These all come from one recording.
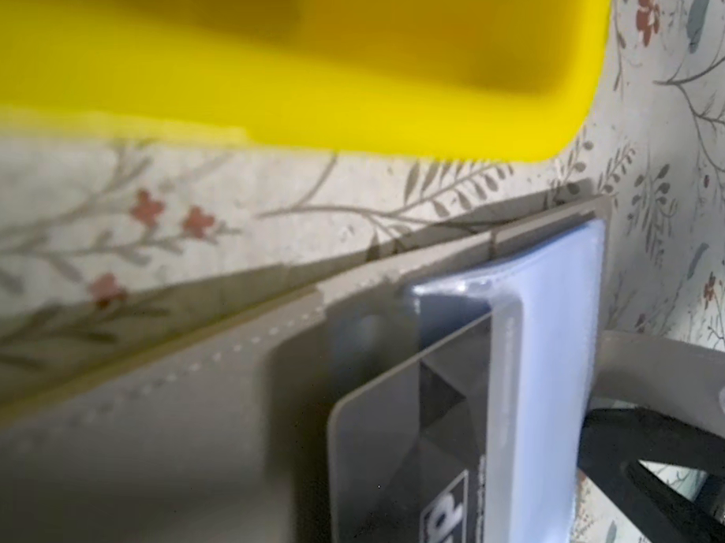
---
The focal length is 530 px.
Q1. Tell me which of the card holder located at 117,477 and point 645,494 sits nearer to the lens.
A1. the card holder located at 117,477

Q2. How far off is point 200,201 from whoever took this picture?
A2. 71 mm

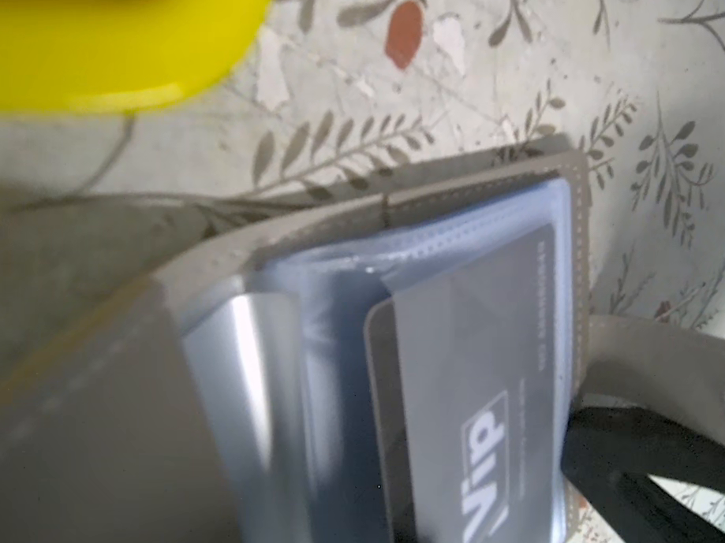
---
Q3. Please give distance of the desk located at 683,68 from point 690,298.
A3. 73 mm

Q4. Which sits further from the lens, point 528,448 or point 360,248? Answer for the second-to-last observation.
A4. point 528,448

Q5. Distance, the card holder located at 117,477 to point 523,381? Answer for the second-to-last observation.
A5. 81 mm

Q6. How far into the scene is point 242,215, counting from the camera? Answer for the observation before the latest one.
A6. 76 mm

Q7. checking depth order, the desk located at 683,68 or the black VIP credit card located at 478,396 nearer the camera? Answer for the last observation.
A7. the black VIP credit card

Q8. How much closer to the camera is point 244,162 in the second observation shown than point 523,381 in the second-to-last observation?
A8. 33 mm

